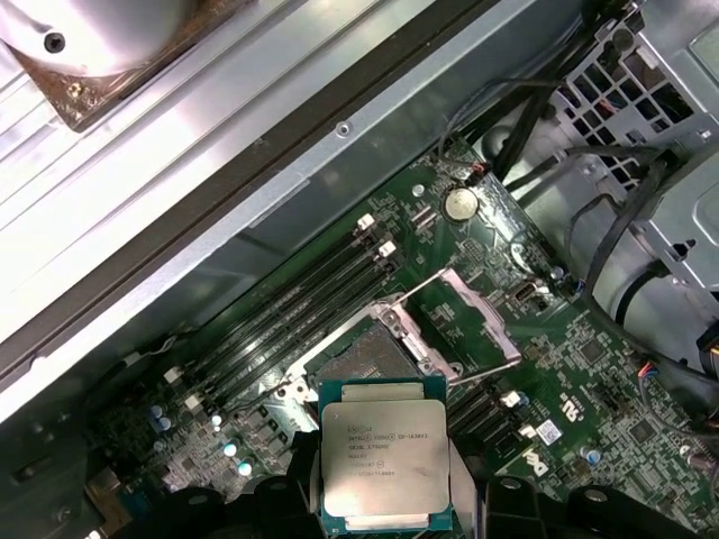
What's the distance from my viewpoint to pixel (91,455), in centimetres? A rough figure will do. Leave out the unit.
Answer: 26
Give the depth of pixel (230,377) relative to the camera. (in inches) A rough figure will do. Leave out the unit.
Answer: 11
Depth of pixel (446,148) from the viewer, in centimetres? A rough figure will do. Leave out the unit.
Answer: 27
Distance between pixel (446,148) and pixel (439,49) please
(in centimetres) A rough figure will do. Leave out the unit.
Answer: 15
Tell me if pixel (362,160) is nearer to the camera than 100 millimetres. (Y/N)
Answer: N.
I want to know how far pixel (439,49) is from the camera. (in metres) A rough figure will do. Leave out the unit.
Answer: 0.13
